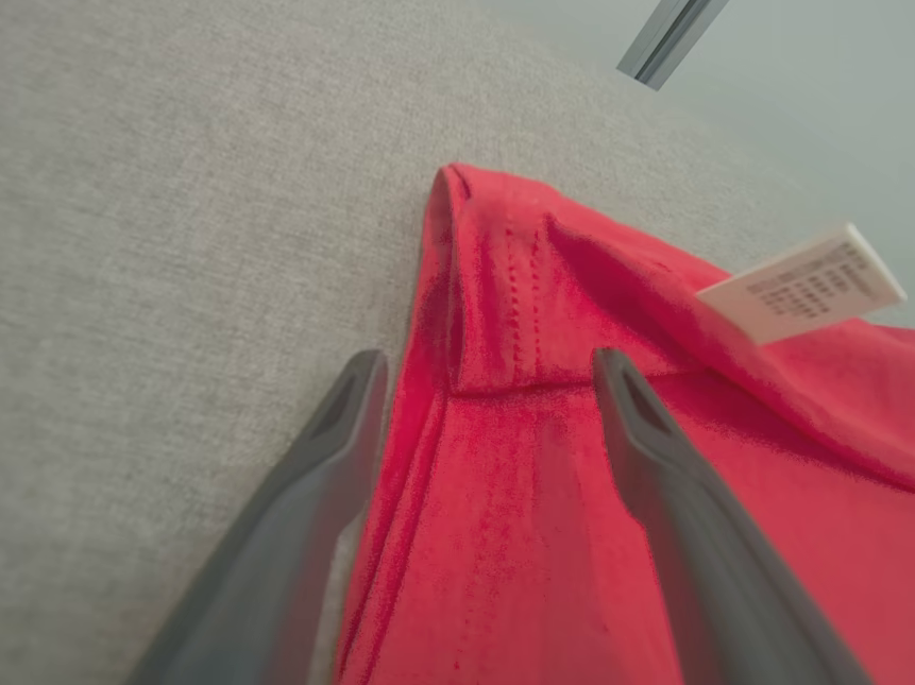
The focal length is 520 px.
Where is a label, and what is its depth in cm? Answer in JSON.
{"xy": [802, 283], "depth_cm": 10.4}
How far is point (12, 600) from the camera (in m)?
0.071
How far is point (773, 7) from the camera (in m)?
0.586
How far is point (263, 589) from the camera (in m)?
0.061
